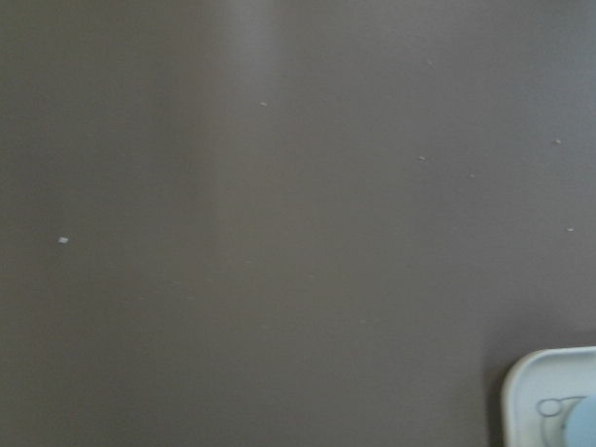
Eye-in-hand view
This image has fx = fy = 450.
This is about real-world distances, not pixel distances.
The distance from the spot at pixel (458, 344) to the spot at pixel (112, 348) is 222 mm.
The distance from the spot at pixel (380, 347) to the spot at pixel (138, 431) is 159 mm.
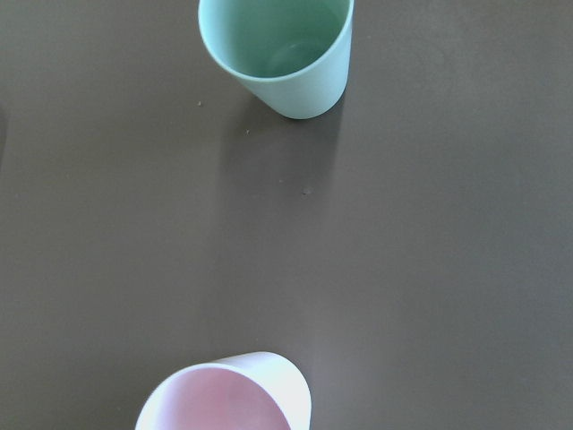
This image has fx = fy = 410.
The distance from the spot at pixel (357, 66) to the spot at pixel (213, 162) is 114 mm.
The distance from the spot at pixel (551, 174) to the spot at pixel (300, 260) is 153 mm.
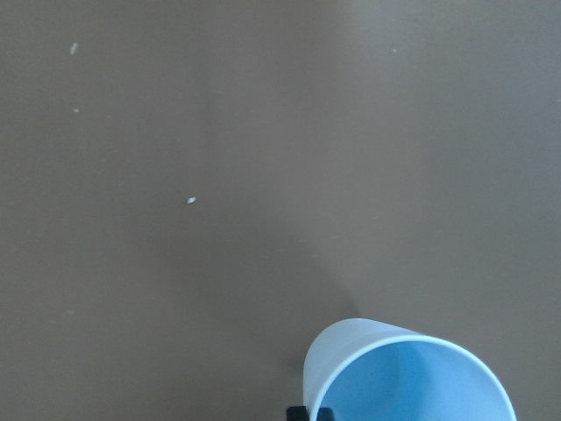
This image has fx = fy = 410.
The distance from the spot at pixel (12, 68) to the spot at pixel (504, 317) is 331 mm.
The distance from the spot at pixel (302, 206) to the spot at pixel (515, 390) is 175 mm.
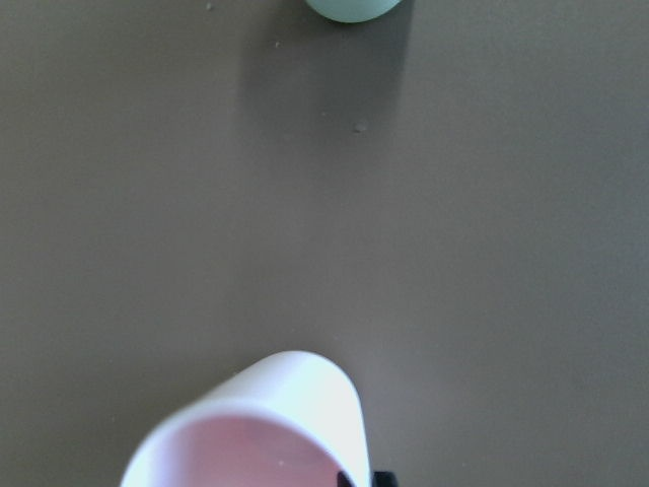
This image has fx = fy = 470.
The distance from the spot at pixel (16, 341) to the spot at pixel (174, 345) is 95 mm.
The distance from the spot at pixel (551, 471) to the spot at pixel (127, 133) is 252 mm.
